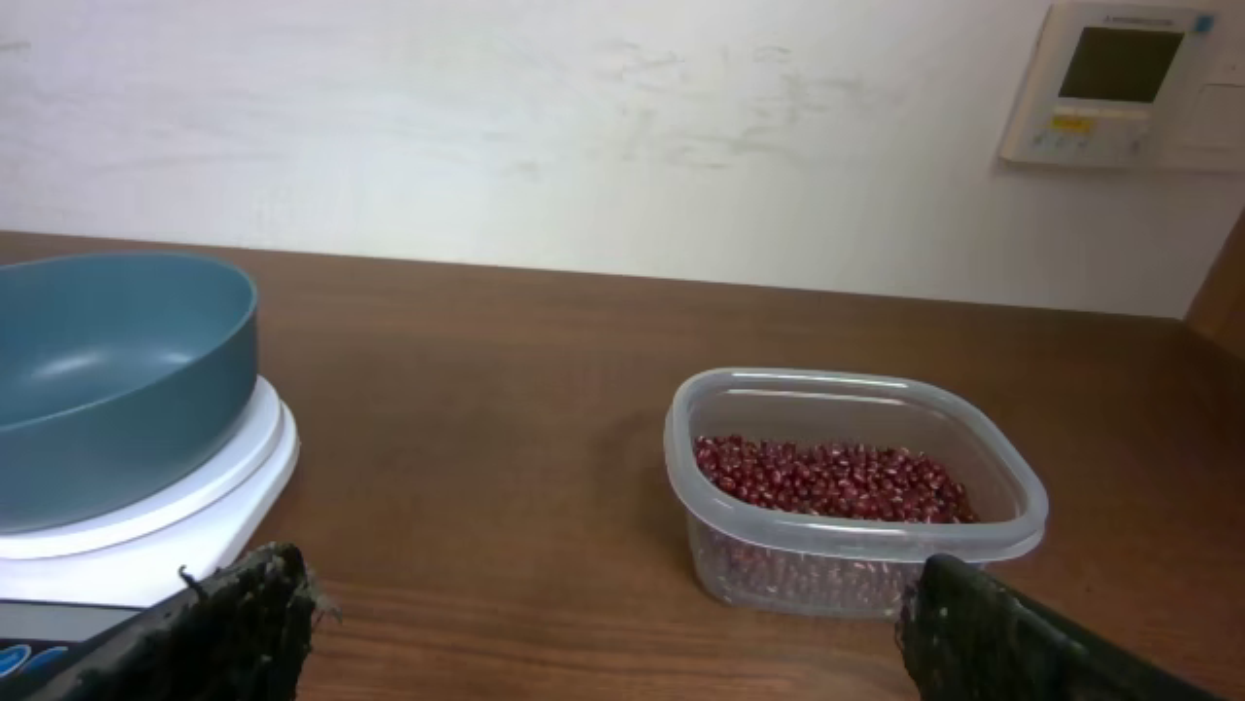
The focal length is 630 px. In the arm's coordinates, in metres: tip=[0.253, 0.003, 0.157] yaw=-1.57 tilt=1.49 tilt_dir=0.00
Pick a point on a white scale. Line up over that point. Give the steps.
White scale: at (102, 561)
Spot straight below the gripper: below the image
Gap right in the image ≈ -0.213 m
Gap up in the image ≈ 0.119 m
Image right, in the arm's axes = (cos(yaw), sin(yaw)) = (cos(-1.57), sin(-1.57)) = (0.001, -1.000)
Image up, in the arm's axes = (-sin(yaw), cos(yaw)) = (1.000, 0.001)
Move = gap right · image right + gap up · image up = -0.213 · (0.001, -1.000) + 0.119 · (1.000, 0.001) = (0.119, 0.213) m
Target = tip + move = (0.253, 0.003) + (0.119, 0.213) = (0.372, 0.216) m
Distance to move = √(0.119² + 0.213²) = 0.244 m
Already lined up (within 0.02 m)? 0.244 ≥ 0.02, so no
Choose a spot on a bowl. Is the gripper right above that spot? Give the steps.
Bowl: at (127, 324)
Spot straight below the gripper: below the image
Gap right in the image ≈ -0.271 m
Gap up in the image ≈ 0.242 m
Image right, in the arm's axes = (cos(yaw), sin(yaw)) = (cos(-1.57), sin(-1.57)) = (0.001, -1.000)
Image up, in the arm's axes = (-sin(yaw), cos(yaw)) = (1.000, 0.001)
Move = gap right · image right + gap up · image up = -0.271 · (0.001, -1.000) + 0.242 · (1.000, 0.001) = (0.242, 0.271) m
Target = tip + move = (0.253, 0.003) + (0.242, 0.271) = (0.495, 0.274) m
Distance to move = √(0.242² + 0.271²) = 0.363 m
Lined up (within 0.02 m)? 0.363 ≥ 0.02, so no
